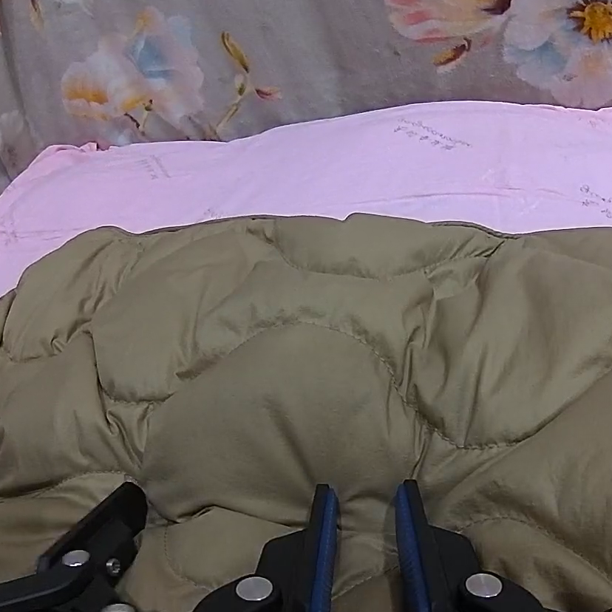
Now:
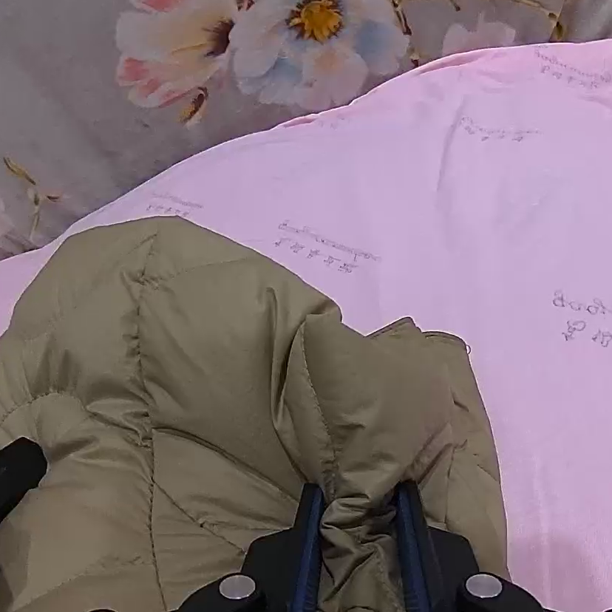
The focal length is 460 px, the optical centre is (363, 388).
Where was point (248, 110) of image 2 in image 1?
[501, 79]
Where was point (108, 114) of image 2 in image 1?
[360, 28]
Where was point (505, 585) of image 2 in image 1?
on the gripper
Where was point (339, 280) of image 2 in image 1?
out of view
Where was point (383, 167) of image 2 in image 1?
out of view
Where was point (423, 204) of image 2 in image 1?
out of view
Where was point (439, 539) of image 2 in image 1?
on the gripper
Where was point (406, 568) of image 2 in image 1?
on the gripper
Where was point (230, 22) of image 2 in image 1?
out of view
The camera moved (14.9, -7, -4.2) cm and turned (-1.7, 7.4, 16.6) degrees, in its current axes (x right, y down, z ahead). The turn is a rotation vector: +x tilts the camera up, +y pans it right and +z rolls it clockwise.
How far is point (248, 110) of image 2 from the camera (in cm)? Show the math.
Same point in image 1: (501, 79)
Lens distortion: too large to triangulate
Depth ~ 51.7 cm
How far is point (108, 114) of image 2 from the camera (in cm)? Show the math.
Same point in image 1: (360, 28)
Lens distortion: too large to triangulate
Depth ~ 45.7 cm
